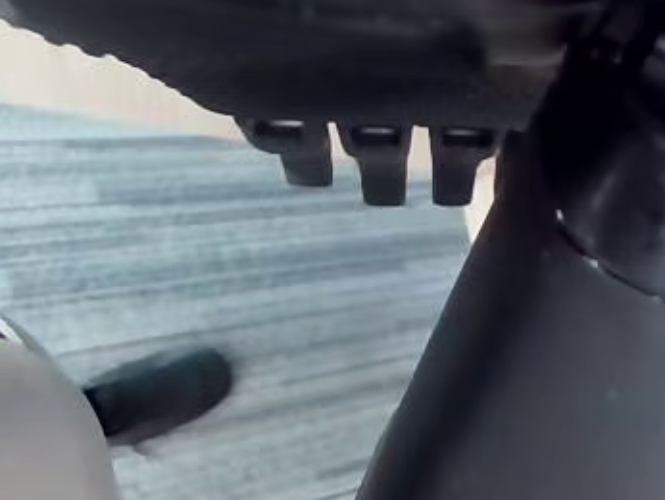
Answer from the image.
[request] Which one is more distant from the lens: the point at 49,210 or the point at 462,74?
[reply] point at 49,210
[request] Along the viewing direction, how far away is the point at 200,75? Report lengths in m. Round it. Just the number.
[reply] 0.07
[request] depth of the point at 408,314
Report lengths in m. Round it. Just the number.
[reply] 0.64
